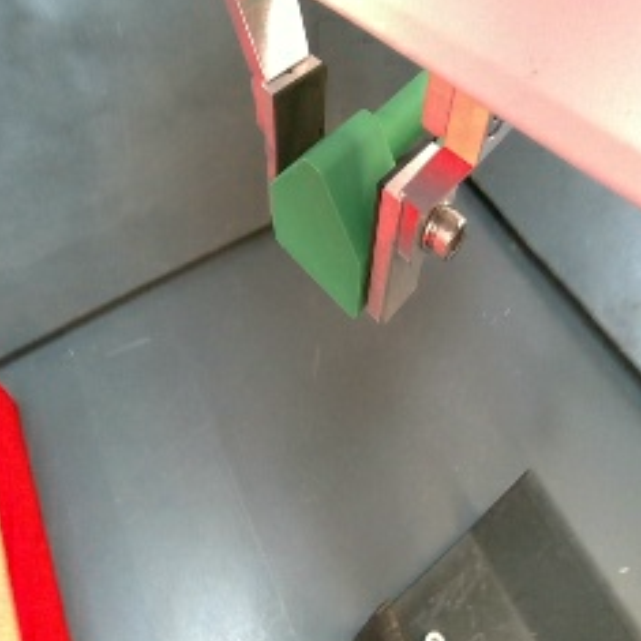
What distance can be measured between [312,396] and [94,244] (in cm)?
16.0

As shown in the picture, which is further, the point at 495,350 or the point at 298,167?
the point at 495,350

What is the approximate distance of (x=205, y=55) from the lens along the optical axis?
28.6cm

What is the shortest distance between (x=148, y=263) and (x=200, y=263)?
37mm

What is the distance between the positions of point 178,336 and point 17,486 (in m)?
0.11

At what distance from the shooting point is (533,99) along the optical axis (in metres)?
0.07

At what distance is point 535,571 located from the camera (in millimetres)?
210

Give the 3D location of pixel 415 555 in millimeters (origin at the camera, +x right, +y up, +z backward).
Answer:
(52, -95, -230)

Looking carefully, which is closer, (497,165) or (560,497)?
(560,497)

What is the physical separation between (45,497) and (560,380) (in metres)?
0.32

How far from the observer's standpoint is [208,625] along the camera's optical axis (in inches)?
8.22

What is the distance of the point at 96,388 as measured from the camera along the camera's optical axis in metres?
0.26

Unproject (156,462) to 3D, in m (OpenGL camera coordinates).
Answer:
(-0.095, -0.062, -0.244)

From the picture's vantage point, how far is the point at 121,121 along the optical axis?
271mm

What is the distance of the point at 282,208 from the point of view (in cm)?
15.0

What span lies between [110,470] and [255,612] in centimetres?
10.3

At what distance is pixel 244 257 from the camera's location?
1.034 feet

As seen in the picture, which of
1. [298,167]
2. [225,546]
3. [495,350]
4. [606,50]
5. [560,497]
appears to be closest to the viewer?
[606,50]

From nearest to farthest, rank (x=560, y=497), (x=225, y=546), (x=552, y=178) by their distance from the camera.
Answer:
(x=225, y=546)
(x=560, y=497)
(x=552, y=178)

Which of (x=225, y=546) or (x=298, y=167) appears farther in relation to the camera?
(x=225, y=546)

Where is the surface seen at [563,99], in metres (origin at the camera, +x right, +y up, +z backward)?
(0.036, 0.025, -0.064)

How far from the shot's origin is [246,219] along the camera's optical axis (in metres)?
0.31

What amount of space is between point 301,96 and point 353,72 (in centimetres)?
21.4
